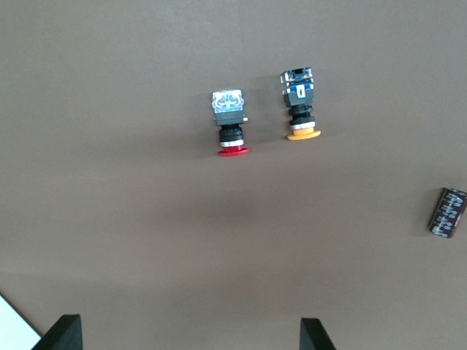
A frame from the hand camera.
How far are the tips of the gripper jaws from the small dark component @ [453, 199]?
My estimate: 444mm.

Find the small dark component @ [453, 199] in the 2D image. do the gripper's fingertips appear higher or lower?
The gripper's fingertips are lower in the 2D image.

